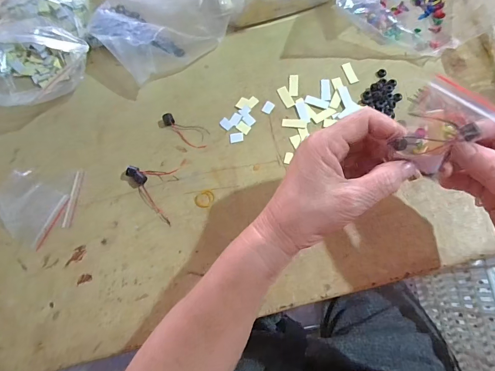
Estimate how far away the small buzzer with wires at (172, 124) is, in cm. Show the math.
Opposite edges: (161, 125), (206, 145)
Physical size ≈ 5.5 cm
Apparent size = √((206 − 161)² + (145 − 125)²) = 49 px
Focal length ≈ 320 px
Distance from the camera = focal length × physical size / apparent size = 320 × 5.5 / 49 = 35.9 cm
